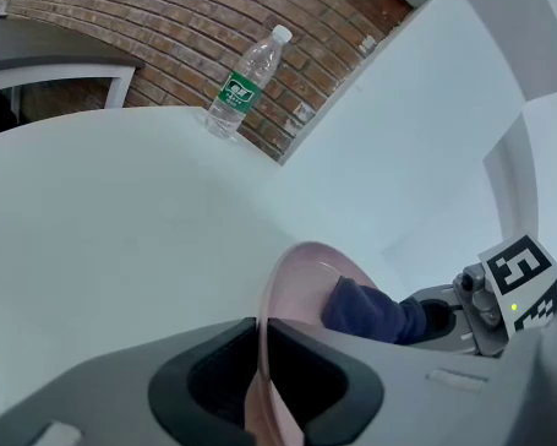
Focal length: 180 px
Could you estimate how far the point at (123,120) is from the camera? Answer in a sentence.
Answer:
In camera coordinates, the point at (123,120) has a depth of 17.0 cm.
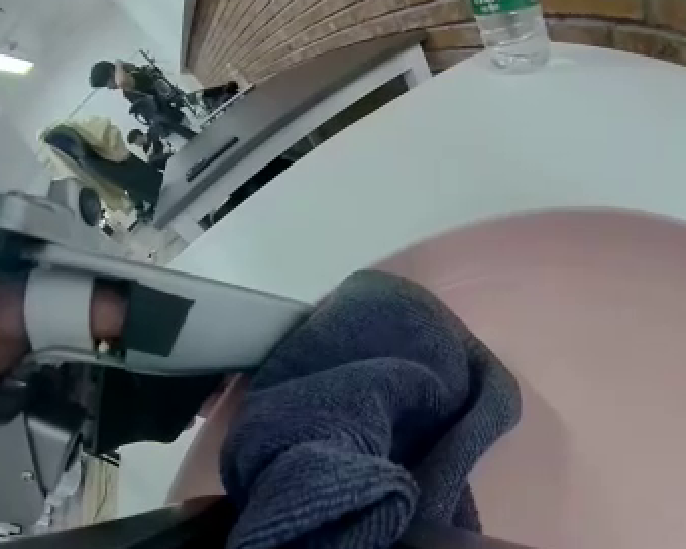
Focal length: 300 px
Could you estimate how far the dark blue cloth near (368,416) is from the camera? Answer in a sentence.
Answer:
In camera coordinates, the dark blue cloth near (368,416) has a depth of 8.3 cm.
